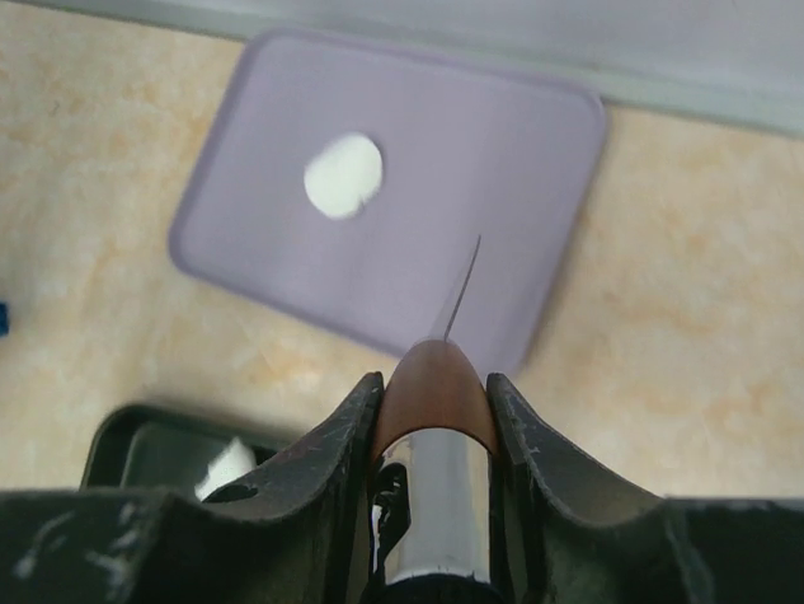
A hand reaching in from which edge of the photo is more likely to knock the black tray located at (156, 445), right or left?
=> Left.
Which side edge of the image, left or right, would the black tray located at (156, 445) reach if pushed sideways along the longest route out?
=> Right.
